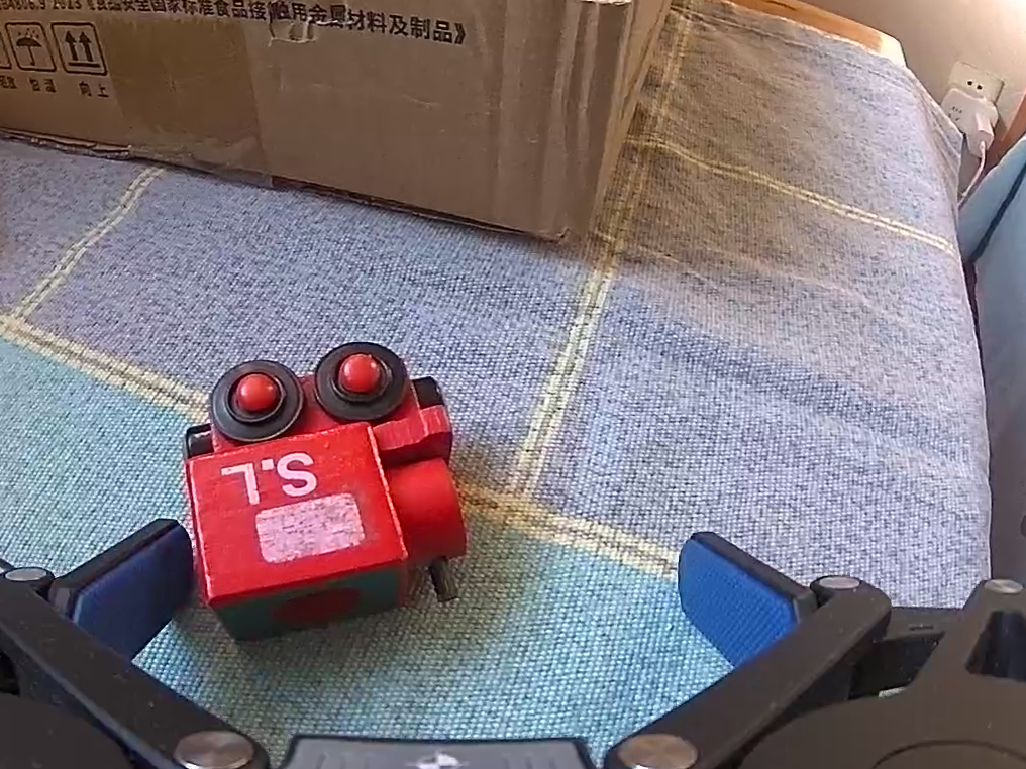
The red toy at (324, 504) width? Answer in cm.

Somewhere near 4.8 centimeters.

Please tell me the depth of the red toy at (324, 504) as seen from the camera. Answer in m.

Roughly 0.129 meters.

